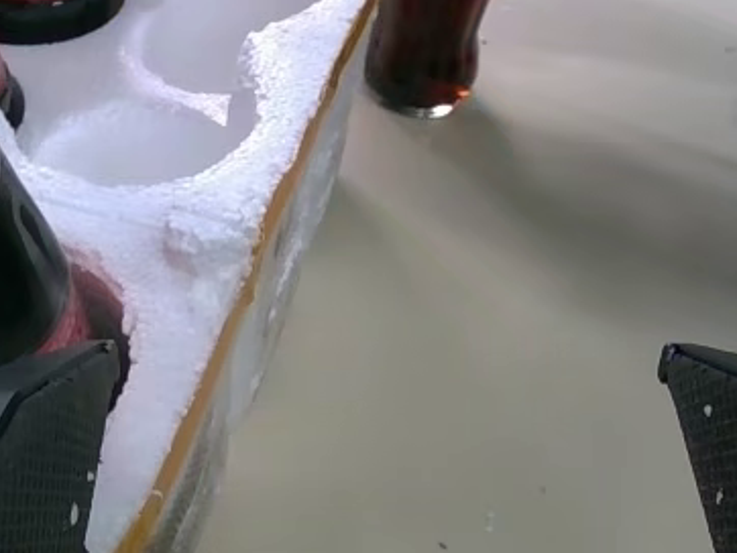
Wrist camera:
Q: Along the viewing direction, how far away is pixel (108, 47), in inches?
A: 10.2 inches
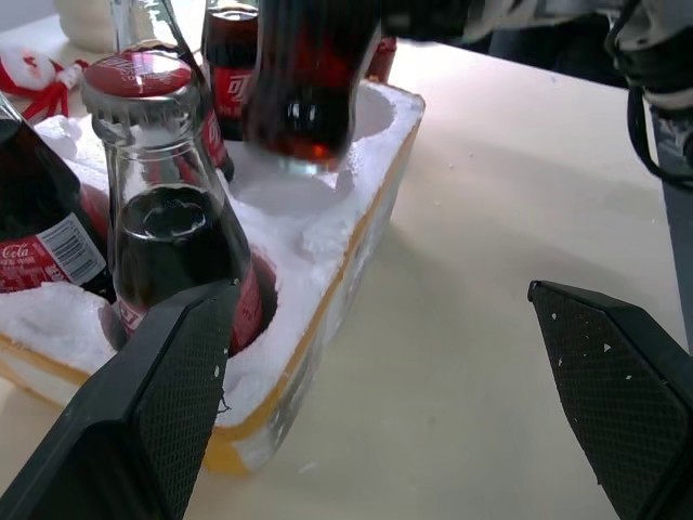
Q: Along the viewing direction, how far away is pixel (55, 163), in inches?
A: 6.4 inches
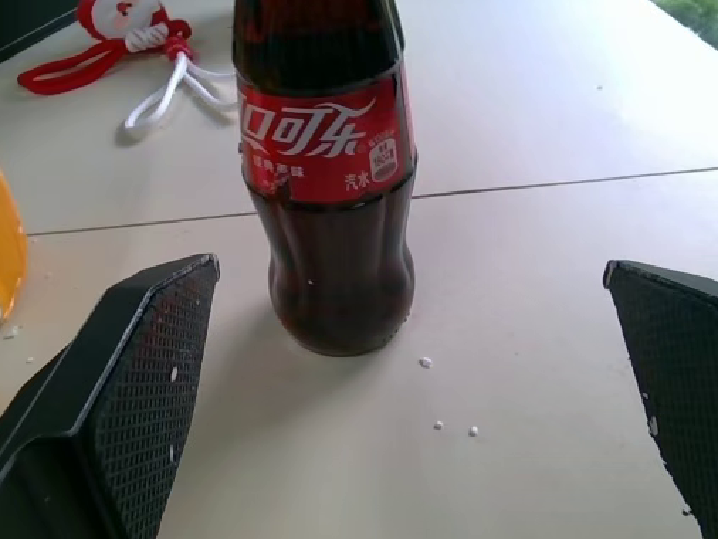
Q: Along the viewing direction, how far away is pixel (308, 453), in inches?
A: 7.3 inches
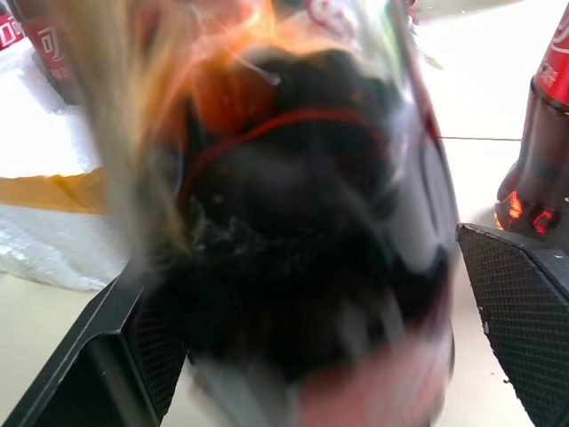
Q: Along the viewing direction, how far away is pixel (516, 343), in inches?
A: 2.8 inches
